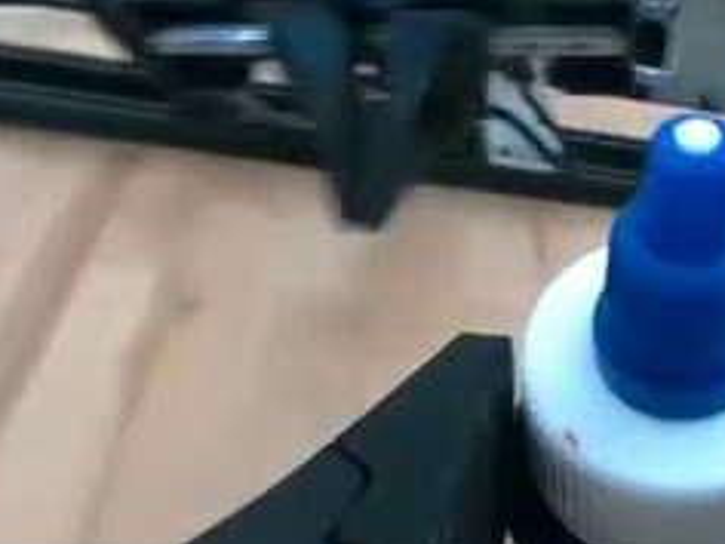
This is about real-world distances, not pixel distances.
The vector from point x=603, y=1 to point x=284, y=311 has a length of 248 millimetres.
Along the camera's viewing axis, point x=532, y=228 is 606 millimetres out.
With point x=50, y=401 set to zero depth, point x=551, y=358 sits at -366 millimetres.
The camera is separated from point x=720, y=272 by 72 millimetres.
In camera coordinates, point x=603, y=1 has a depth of 327 millimetres.
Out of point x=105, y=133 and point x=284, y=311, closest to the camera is point x=284, y=311.
